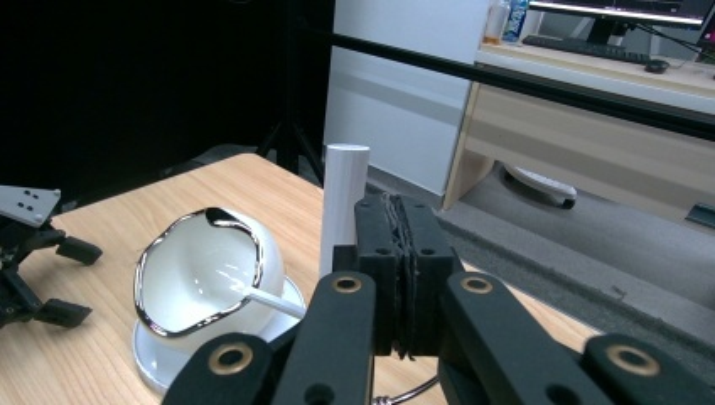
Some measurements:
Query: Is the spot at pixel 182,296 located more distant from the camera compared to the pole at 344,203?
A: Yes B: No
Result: A
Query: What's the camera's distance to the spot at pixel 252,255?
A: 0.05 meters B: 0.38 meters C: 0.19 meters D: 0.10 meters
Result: B
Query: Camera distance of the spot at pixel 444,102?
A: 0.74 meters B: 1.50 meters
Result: B
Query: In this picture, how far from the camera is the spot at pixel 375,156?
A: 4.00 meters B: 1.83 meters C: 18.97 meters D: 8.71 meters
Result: B
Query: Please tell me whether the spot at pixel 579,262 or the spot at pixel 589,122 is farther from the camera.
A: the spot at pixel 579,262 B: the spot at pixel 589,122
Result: A
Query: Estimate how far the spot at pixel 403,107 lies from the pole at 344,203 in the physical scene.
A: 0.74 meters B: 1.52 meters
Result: B
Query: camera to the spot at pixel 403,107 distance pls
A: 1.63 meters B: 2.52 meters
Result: A
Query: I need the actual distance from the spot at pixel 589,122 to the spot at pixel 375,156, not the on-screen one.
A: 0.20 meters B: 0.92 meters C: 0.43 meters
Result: B
